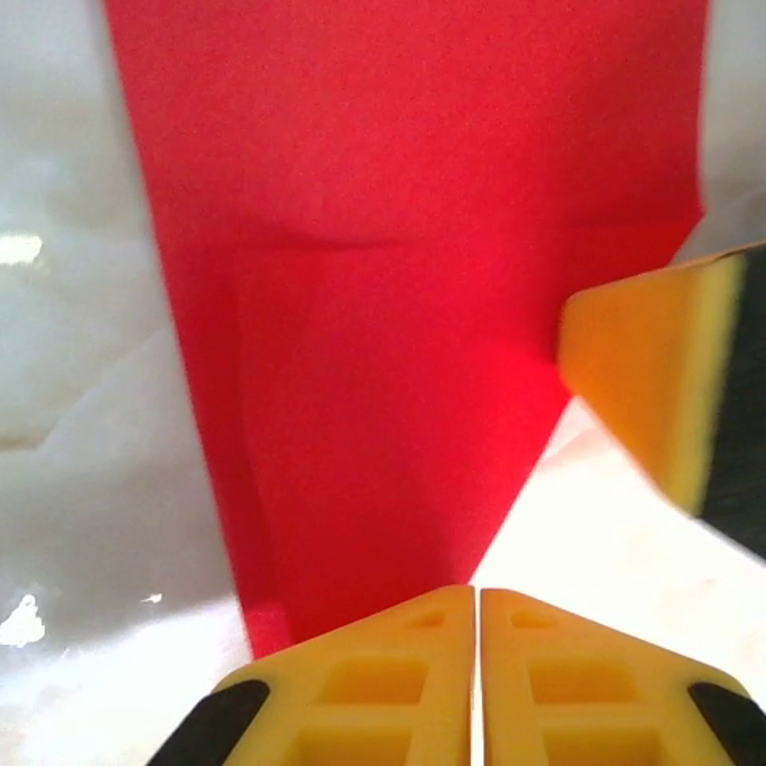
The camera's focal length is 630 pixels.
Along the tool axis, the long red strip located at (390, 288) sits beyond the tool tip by 2.7 cm.
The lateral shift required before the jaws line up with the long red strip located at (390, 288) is 1.4 cm to the left.
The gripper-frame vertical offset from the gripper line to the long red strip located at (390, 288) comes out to 4.3 cm up.
